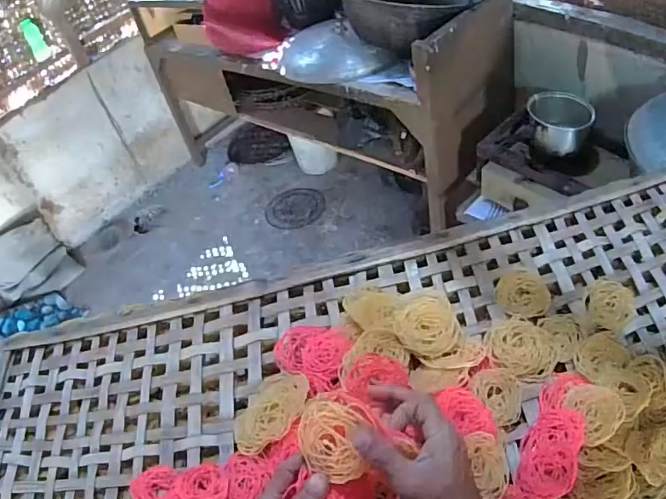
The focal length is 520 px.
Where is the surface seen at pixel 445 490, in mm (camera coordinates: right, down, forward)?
(87, 183, 362)

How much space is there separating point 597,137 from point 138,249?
1.814 meters

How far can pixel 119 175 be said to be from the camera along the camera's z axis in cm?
222.5

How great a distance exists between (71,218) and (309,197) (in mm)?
1077

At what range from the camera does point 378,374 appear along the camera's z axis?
0.554m

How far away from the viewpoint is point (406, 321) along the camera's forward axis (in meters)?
0.602

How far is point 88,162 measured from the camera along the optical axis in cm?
208.8

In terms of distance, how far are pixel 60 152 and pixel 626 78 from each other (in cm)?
215.2

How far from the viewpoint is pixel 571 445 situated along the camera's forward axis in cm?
45.9

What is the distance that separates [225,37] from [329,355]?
133.7 cm

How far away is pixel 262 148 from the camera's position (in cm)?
235.9

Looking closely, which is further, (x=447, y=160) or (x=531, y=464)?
(x=447, y=160)

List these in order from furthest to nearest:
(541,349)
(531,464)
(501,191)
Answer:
(501,191) → (541,349) → (531,464)

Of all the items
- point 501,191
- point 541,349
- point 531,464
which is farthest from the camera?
point 501,191

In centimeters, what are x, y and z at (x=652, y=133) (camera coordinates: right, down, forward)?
(68.6, -24.2, 94.4)

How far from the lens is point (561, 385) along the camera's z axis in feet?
1.715

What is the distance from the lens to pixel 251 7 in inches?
63.48

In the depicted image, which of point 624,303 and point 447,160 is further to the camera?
point 447,160

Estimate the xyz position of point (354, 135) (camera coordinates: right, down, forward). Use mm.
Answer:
(71, -366, 1662)

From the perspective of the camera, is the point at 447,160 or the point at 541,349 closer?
the point at 541,349

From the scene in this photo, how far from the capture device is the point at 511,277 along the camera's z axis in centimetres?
64.3

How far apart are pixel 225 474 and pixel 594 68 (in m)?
1.450

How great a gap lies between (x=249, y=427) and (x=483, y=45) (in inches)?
47.29
